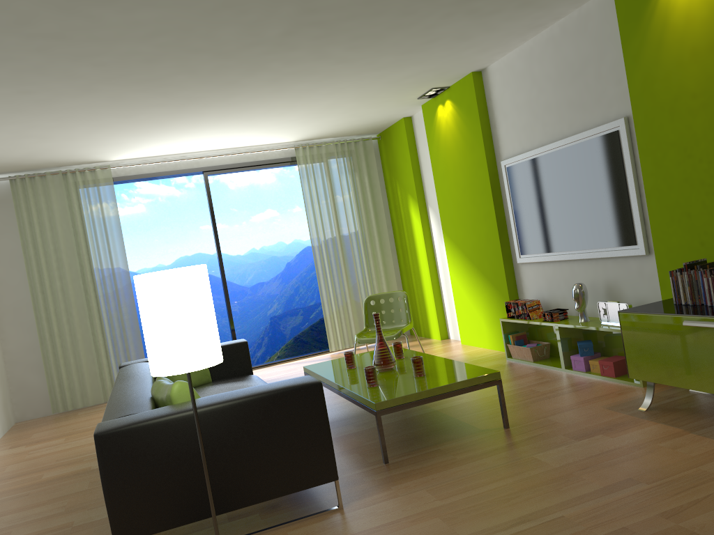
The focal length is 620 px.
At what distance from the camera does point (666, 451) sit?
295 centimetres

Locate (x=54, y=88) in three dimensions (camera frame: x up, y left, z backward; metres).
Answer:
(1.22, 2.06, -4.21)

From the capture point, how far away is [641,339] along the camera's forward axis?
3523mm

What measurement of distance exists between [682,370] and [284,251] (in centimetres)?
1095

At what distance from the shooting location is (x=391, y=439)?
3.84m

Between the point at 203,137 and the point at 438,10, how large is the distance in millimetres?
3270

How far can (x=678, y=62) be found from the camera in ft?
11.8

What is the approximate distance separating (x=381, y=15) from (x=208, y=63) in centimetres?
124

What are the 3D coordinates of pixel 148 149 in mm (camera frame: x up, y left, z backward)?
(1256, 2212, -6572)

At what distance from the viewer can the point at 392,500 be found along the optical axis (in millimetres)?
2925

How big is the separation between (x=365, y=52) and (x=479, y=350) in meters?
3.16

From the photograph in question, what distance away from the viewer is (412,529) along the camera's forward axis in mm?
2594

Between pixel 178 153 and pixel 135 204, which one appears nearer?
pixel 178 153

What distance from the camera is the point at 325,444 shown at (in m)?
2.89

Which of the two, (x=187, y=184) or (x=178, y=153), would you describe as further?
(x=187, y=184)

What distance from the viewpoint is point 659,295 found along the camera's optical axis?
4143 mm

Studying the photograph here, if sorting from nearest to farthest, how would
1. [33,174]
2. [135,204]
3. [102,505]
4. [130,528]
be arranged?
[130,528] < [102,505] < [33,174] < [135,204]

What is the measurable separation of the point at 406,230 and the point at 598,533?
5531 millimetres

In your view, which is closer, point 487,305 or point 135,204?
point 487,305

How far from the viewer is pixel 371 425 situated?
4.22 meters

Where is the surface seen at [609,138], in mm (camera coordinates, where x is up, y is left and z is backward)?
(898, -1750, -4294)

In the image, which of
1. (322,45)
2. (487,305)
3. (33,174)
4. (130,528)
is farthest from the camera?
(33,174)

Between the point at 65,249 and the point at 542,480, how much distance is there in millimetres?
5661
